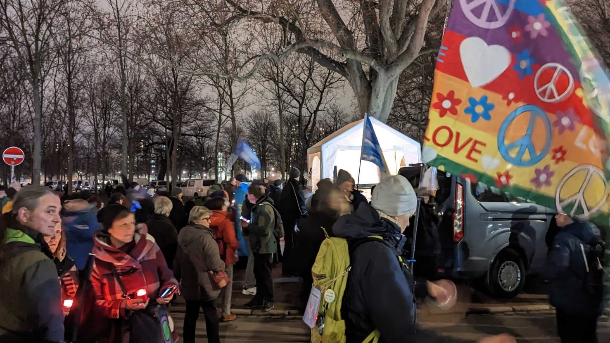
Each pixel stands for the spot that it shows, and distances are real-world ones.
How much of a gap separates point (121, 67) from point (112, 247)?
878 inches

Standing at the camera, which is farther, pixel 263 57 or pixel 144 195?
pixel 263 57

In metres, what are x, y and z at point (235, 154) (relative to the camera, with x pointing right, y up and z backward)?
(-2.31, 0.55, -19.03)

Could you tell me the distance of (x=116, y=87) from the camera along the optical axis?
3765 centimetres

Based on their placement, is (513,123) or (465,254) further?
(465,254)

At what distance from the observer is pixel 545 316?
8.29 metres

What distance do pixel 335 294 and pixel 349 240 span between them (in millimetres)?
248

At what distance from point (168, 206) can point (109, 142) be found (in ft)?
165

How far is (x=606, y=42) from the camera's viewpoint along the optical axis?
970 inches

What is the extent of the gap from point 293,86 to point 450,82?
3258cm

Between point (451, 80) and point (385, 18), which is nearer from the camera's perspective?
point (451, 80)

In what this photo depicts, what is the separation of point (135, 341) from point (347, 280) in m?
1.92

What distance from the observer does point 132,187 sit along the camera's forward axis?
49.2 ft

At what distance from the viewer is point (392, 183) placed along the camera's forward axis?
8.85ft

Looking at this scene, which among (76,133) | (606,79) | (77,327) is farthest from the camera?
(76,133)

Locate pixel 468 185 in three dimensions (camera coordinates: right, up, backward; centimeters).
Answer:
(250, -21, -867)

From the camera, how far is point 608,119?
2168 mm

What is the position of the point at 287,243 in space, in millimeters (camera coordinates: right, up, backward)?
(-354, -1442, -11599)

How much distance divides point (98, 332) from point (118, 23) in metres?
19.1

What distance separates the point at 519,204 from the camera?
9037 mm

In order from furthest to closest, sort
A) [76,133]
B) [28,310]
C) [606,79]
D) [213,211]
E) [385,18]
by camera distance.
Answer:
[76,133], [385,18], [213,211], [28,310], [606,79]

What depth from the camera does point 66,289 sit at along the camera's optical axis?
14.0ft

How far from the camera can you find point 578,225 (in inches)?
184
